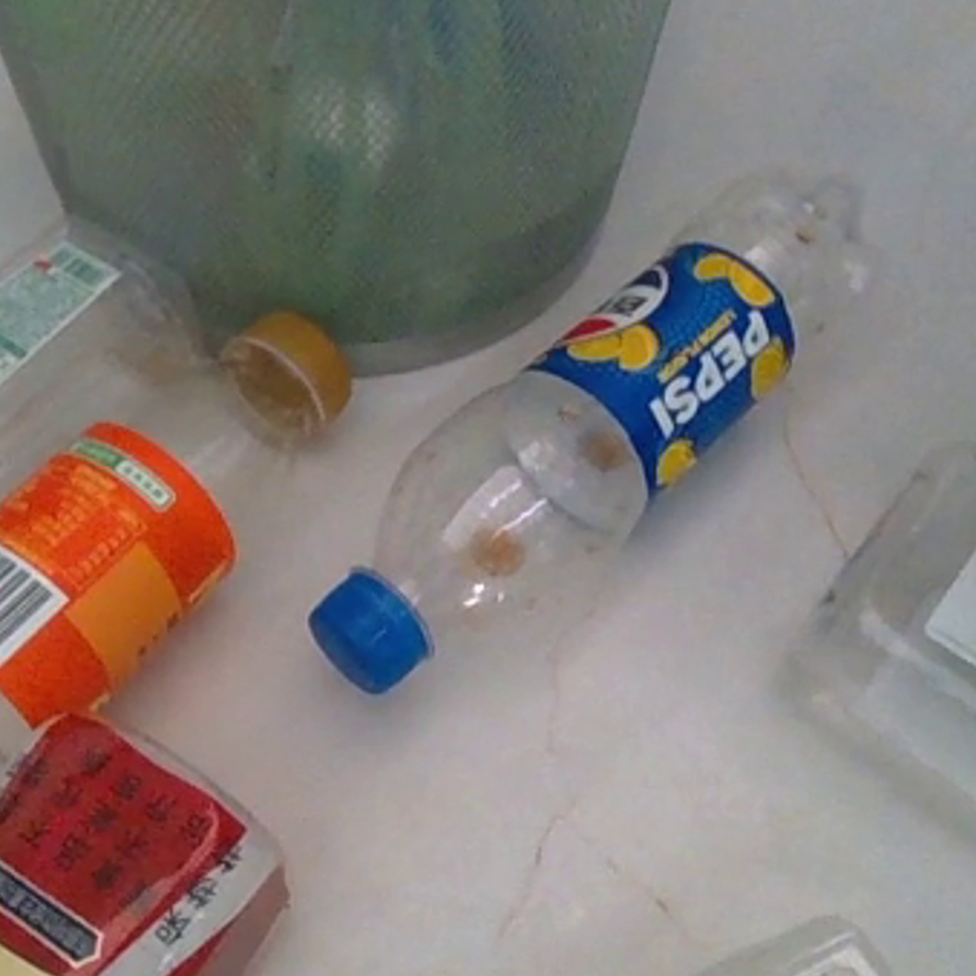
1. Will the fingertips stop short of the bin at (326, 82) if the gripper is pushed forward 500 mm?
no
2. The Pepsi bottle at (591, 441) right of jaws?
yes
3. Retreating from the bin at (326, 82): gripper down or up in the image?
down
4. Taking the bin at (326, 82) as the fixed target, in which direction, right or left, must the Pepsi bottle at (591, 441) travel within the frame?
left
